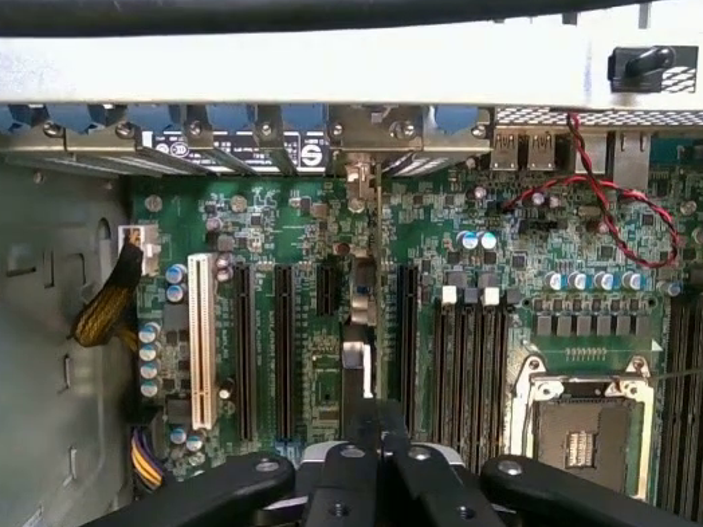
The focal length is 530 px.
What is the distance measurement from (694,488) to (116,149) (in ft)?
1.076

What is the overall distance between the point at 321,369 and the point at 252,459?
166 millimetres

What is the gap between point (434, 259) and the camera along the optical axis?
0.880 feet

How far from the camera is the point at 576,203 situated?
27.0cm

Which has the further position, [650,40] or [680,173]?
[680,173]

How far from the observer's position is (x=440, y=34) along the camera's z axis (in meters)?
0.110

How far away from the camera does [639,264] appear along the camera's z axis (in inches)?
10.81

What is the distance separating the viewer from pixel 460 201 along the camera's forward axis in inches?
10.50

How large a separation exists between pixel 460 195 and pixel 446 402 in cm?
10.7

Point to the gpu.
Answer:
(364, 326)

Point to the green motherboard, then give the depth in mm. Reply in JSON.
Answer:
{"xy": [468, 209], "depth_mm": 267}

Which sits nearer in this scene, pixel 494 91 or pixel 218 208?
pixel 494 91

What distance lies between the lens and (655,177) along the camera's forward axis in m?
0.271

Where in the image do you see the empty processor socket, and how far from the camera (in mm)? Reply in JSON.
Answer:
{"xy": [581, 439], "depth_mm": 280}

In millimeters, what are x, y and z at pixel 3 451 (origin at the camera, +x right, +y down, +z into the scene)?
(-112, 60, 163)

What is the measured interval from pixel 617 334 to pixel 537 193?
84 mm

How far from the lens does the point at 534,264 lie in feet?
0.891

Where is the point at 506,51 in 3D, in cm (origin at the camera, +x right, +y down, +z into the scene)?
(3.2, -4.4, 11.1)

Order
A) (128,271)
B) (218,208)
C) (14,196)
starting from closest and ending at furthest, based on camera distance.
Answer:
(14,196), (128,271), (218,208)

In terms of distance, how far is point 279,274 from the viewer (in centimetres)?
25.7
